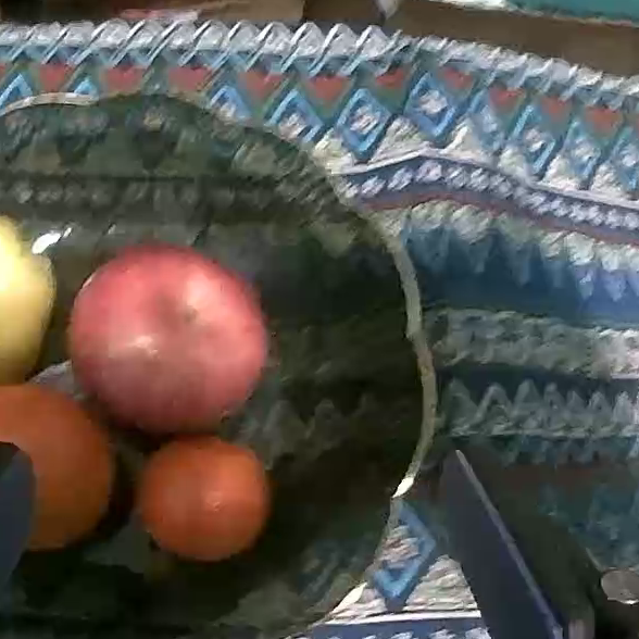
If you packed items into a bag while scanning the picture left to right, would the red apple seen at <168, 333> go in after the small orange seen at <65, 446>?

yes

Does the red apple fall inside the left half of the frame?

yes

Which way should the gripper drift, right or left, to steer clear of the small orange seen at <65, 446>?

right

